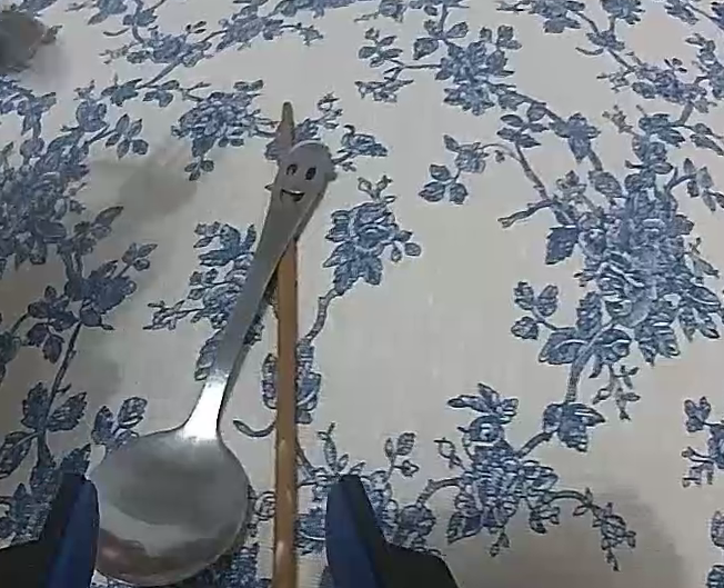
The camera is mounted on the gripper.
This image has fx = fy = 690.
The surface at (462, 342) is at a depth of 0.20 metres.
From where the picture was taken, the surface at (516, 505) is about 0.17 metres away.
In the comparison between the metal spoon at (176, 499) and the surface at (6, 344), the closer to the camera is the metal spoon at (176, 499).
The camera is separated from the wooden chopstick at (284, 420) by 0.19 metres.
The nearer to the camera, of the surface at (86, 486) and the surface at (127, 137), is the surface at (86, 486).
